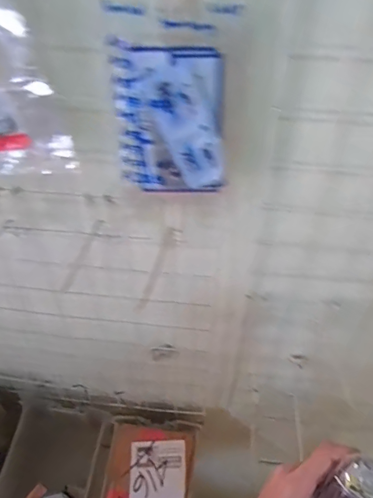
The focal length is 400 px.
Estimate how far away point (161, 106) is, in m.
0.366
